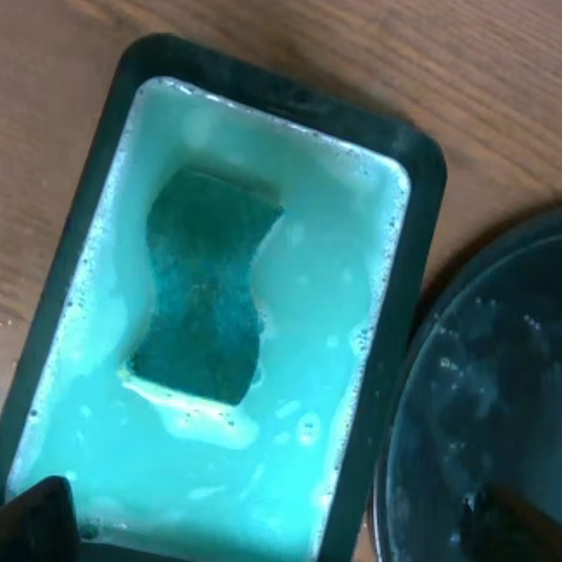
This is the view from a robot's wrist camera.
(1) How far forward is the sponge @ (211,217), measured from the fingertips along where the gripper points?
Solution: The axial distance from the jaws to the sponge is 0.217 meters.
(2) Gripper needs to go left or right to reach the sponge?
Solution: Aligning the TCP with the sponge requires a shift to the left.
